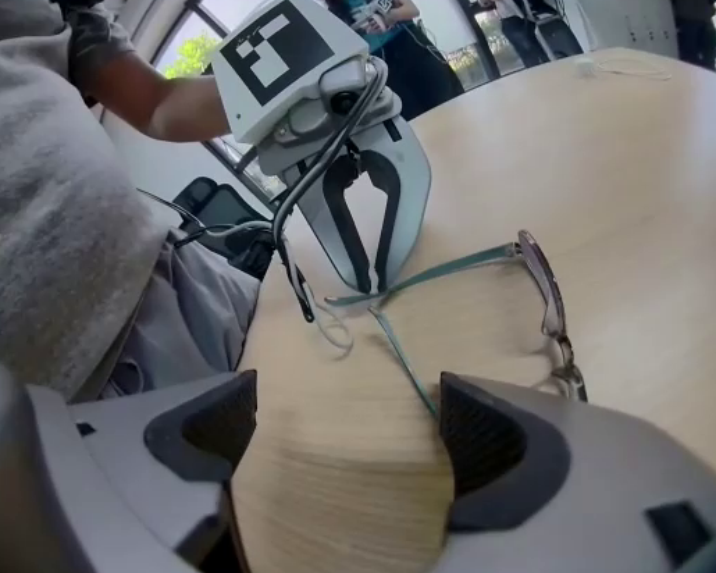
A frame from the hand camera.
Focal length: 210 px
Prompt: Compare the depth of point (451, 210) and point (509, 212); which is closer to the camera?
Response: Point (509, 212)

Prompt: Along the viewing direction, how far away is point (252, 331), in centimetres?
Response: ~28.3 centimeters

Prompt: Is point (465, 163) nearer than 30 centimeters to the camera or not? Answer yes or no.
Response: Yes

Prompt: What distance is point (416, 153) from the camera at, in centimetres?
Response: ~11.2 centimeters

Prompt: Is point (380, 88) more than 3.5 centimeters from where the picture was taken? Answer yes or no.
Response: Yes

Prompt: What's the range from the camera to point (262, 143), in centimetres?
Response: ~11.9 centimeters

